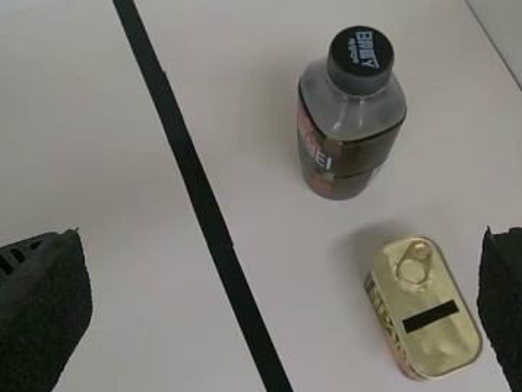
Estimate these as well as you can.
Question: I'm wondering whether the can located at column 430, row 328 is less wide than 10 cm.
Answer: yes

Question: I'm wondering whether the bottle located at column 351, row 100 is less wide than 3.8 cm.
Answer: no

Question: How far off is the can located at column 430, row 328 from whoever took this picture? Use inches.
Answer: 16.0 in

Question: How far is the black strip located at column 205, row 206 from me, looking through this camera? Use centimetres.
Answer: 47.4 cm

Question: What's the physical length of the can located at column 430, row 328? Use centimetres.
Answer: 9.9 cm

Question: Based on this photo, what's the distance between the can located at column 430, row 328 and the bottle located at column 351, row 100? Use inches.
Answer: 6.7 in

